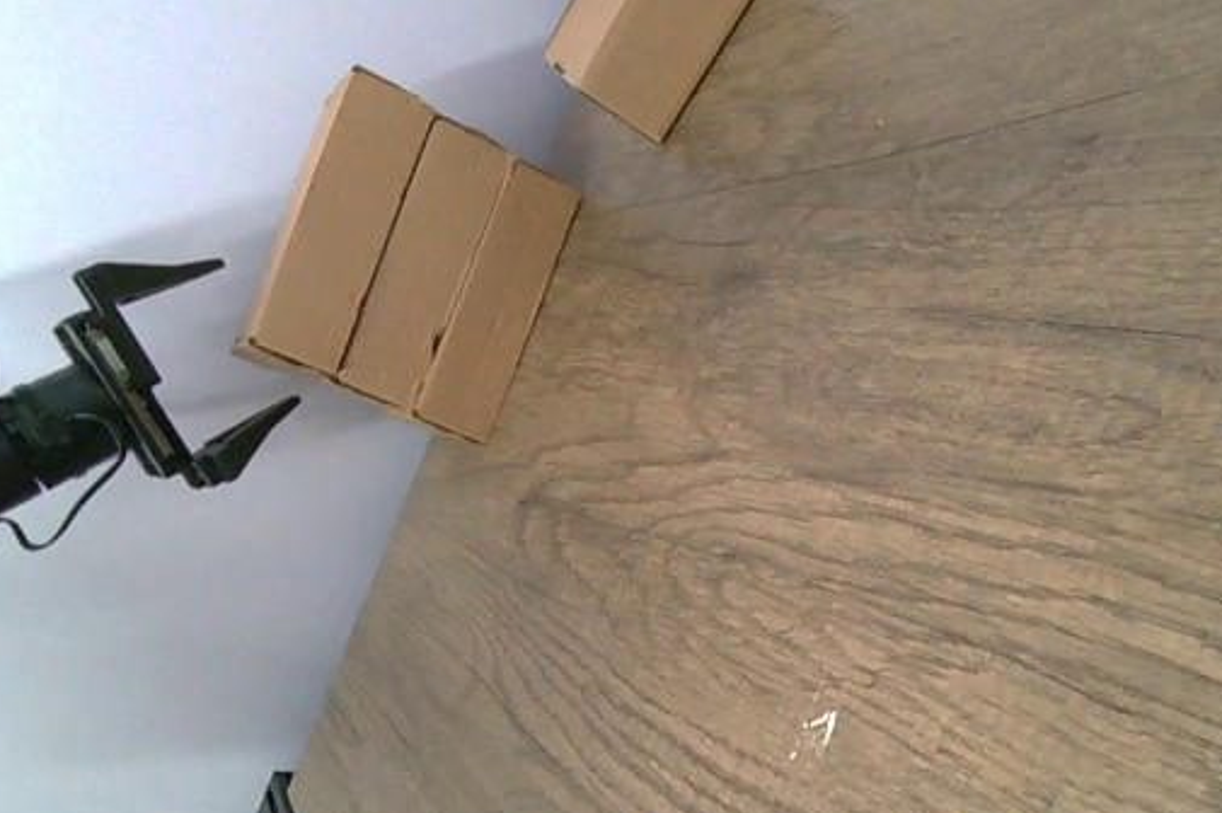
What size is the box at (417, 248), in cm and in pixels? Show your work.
Physical size: about 17.5 cm
Endpoints: (363, 392), (463, 127)
Size in the image = sqrt((463 - 363)^2 + (392 - 127)^2) = 283 px
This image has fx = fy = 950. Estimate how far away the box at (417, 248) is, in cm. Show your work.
Distance = focal length * physical size / size in the image = 950 * 17.5 / 283 = 58.7 cm
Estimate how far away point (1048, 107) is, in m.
0.315
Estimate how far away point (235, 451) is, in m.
0.576
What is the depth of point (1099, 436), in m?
0.258
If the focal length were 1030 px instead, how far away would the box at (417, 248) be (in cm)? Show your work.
Distance = focal length * physical size / size in the image = 1030 * 17.5 / 283 = 63.7 cm
